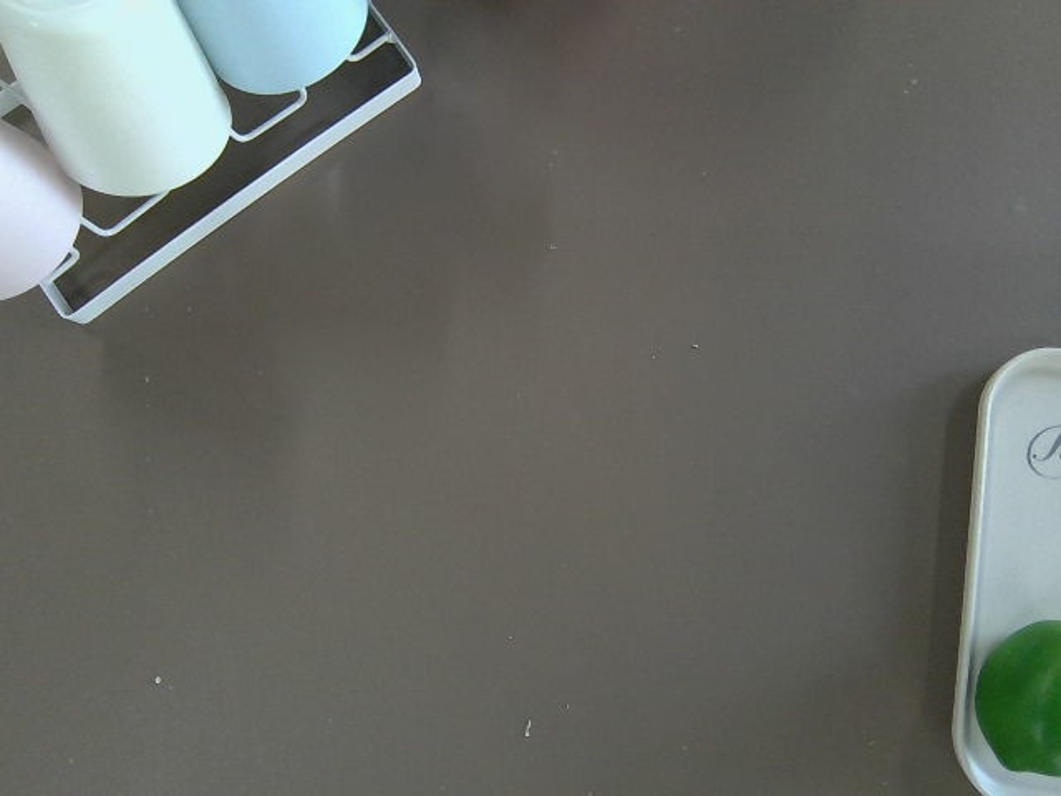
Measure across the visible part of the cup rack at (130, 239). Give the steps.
Actual size ≈ 22.9 cm
Edge pixels: (41, 287), (393, 35)
Apparent size = √((393 − 41)² + (287 − 35)²) = 433 px
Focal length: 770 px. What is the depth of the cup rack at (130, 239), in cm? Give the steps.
Distance from the camera = focal length × actual size ÷ apparent size = 770 × 22.9 ÷ 433 = 40.7 cm
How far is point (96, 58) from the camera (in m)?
0.27
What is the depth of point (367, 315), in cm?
40.4
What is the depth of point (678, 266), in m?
0.40
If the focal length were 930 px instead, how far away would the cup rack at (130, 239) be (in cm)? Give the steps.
Distance from the camera = focal length × actual size ÷ apparent size = 930 × 22.9 ÷ 433 = 49.2 cm
